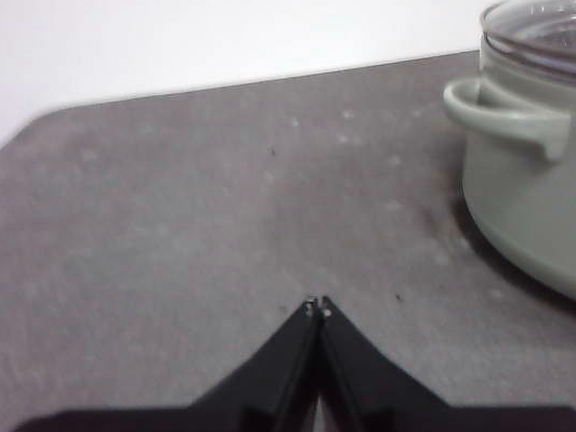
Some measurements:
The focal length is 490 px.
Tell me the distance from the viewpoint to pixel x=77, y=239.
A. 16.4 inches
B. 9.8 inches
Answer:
A
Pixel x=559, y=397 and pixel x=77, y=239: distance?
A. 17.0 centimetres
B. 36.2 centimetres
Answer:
B
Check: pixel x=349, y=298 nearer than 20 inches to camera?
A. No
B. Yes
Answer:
B
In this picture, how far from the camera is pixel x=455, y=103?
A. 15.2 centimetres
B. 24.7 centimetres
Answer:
B
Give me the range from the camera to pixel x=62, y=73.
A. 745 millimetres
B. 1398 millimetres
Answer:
A
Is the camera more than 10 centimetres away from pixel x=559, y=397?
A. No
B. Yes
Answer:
B
